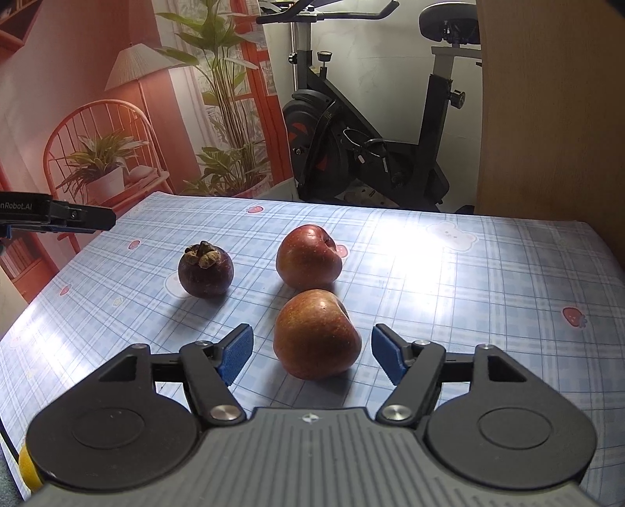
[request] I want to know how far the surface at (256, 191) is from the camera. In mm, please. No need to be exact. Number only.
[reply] 1167
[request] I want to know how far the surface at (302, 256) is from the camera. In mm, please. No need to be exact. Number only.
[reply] 258
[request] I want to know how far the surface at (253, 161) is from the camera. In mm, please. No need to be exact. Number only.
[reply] 1101
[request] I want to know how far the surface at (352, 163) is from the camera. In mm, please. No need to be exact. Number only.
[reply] 1122
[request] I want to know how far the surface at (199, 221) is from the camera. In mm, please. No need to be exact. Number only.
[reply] 461
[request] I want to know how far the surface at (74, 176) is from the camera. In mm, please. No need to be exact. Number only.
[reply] 696
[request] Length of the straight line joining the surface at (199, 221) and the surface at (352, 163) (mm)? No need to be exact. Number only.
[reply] 816
